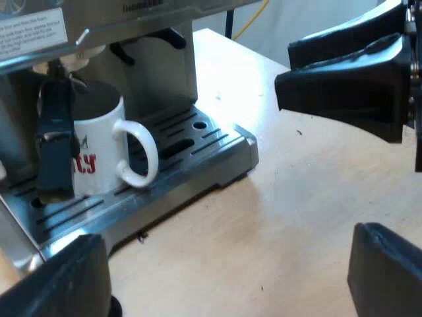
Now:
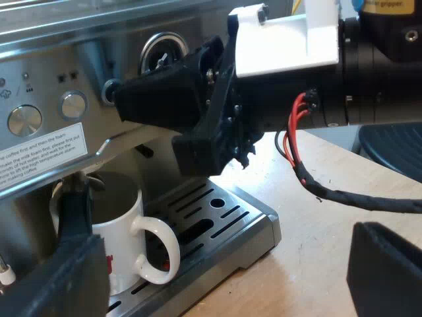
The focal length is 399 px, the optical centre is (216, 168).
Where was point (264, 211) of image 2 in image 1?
[243, 134]
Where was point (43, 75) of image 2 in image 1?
out of view
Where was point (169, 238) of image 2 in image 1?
[149, 142]
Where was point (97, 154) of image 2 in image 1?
[76, 43]
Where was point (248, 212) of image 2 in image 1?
[227, 135]
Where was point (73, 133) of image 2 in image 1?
[54, 17]
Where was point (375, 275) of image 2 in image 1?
on the gripper
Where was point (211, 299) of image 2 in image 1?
[189, 210]
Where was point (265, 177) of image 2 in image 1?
[250, 111]
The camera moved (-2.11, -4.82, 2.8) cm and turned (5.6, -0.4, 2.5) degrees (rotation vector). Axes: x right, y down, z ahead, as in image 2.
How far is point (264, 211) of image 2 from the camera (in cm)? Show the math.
Same point in image 1: (243, 134)
Lens distortion: small
Without the rotation = (243, 134) rotated by (-5.6, 0.4, -2.5) degrees = (245, 172)
Disparity in y = 172 - 211 = -39 px
Pixels from centre = 172 - 168 = 4 px
Depth = (focal length * move down - pixels from centre * move ahead) / disparity = (399 * (-4.82) - 4 * 2.8) / (-39) = (-1923.18 - 11.2) / (-39) = -1934.38 / (-39) = 49.6 cm
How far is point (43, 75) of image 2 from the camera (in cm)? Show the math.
Same point in image 1: out of view, so can't triangulate
Depth by eye ≈ 22.7 cm
